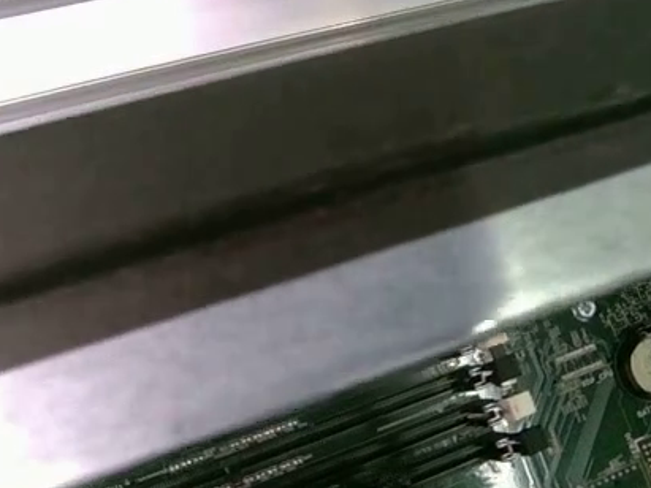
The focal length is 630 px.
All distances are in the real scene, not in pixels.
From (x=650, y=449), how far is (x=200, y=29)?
205 mm

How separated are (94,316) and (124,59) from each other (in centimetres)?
20.3

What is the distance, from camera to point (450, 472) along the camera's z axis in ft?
0.59

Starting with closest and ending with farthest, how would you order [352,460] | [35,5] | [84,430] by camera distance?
[84,430] → [352,460] → [35,5]

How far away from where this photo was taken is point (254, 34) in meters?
0.23

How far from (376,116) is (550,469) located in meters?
0.18

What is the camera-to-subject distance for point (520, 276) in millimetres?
36

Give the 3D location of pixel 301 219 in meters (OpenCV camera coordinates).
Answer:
(-0.001, -0.001, 0.035)

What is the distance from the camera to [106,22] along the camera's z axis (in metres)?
0.22

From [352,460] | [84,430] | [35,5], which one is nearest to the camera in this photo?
[84,430]

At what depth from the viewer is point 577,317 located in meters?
0.20

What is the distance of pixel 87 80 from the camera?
0.21m

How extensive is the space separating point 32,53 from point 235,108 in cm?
20.8

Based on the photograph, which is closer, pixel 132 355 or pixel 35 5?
pixel 132 355

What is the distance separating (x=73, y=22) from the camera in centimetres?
21.8

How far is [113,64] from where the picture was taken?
8.43 inches

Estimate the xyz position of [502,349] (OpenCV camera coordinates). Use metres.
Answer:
(0.050, 0.030, 0.175)

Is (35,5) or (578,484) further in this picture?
(35,5)

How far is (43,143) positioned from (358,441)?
0.523 ft

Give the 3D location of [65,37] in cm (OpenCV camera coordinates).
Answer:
(-8.8, -7.0, 21.5)

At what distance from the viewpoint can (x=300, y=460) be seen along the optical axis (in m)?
0.17

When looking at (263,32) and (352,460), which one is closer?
(352,460)
